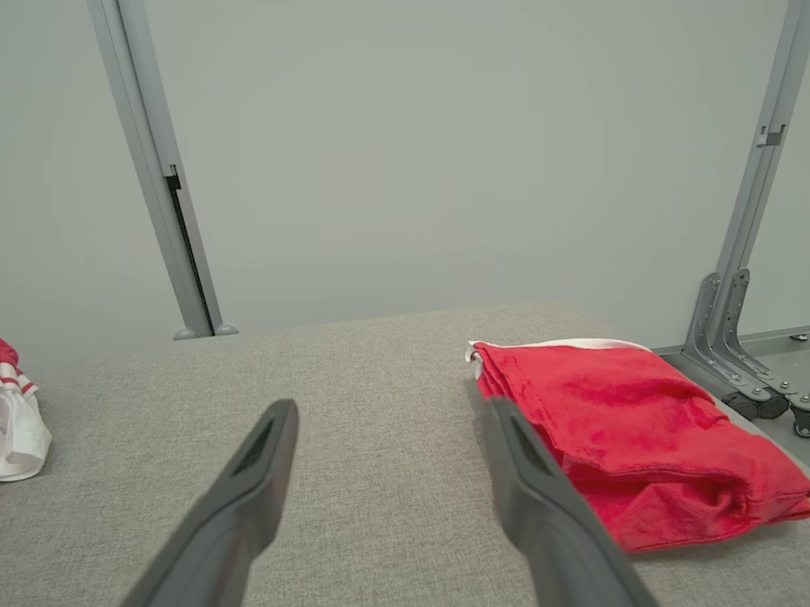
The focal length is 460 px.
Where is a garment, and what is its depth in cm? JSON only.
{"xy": [683, 479], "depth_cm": 22.1}
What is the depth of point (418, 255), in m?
0.831
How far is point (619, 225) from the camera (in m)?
0.859
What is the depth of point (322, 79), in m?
0.675
